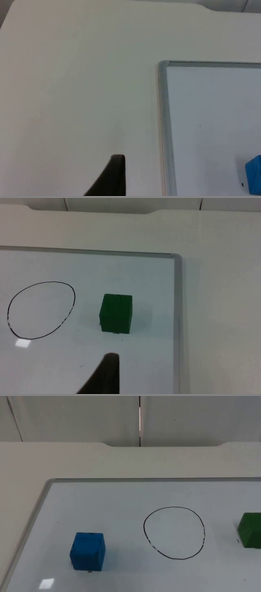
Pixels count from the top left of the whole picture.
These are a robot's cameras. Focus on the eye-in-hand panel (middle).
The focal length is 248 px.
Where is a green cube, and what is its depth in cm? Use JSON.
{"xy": [117, 313], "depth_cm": 39.5}
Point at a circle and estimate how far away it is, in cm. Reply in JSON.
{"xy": [41, 309], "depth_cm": 47.5}
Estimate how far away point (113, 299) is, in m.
0.41
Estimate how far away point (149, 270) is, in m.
0.54
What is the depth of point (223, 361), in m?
0.39
